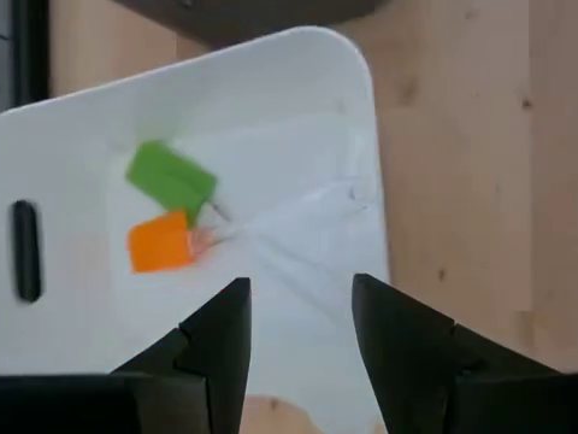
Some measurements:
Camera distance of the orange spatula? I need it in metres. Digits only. 0.246
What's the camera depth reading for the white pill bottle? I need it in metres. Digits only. not in the image
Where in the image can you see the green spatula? <170, 181>
